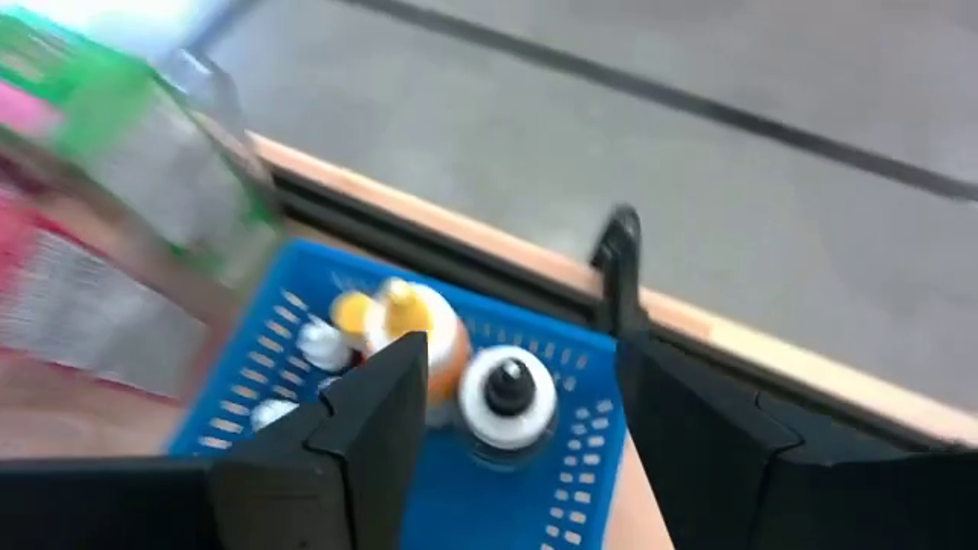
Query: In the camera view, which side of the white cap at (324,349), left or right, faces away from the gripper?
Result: left
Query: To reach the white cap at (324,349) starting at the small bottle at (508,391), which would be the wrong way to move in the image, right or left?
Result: right
